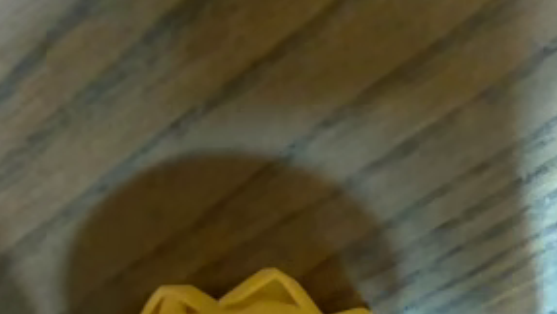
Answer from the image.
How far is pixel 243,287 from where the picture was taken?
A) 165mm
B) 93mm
B

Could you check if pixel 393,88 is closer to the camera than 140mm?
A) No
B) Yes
B

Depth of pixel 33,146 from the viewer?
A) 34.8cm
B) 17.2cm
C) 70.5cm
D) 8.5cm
D

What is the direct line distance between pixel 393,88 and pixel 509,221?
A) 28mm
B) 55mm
A

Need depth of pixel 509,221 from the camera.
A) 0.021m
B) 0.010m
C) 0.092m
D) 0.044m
C

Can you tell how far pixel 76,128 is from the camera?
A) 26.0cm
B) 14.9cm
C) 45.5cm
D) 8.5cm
D

